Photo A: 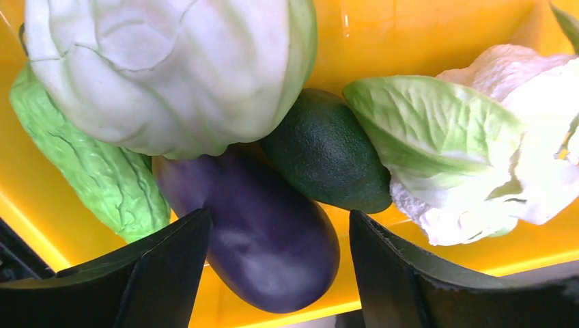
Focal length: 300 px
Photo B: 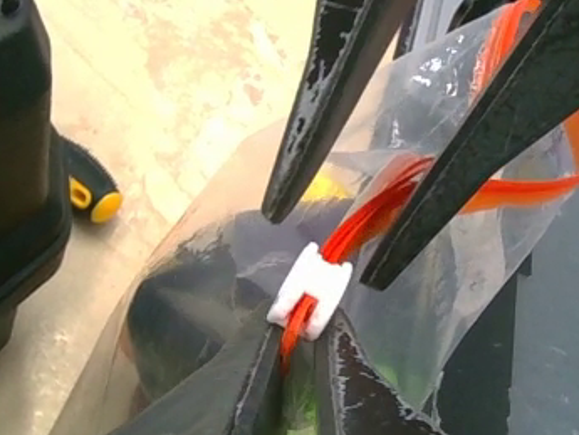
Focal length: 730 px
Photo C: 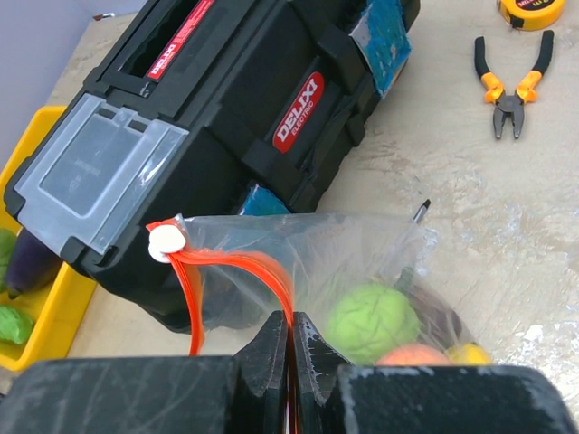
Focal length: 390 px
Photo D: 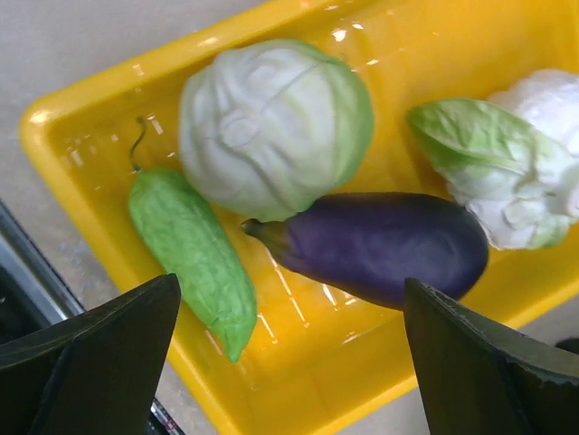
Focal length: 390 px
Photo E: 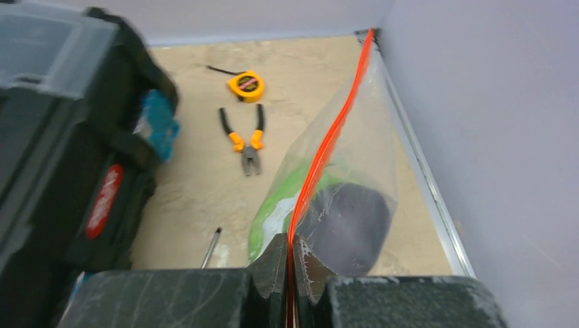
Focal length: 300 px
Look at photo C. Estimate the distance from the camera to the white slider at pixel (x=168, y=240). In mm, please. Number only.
164

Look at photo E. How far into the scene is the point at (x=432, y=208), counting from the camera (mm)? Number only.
510

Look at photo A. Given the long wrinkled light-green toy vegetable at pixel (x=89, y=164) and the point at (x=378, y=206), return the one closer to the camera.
long wrinkled light-green toy vegetable at pixel (x=89, y=164)

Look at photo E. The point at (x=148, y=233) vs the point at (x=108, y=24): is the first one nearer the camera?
no

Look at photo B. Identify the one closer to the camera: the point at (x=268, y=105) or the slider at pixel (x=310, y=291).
slider at pixel (x=310, y=291)

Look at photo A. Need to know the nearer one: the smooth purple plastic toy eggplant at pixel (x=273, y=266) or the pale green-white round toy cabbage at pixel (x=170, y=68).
pale green-white round toy cabbage

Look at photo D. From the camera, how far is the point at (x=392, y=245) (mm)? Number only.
219

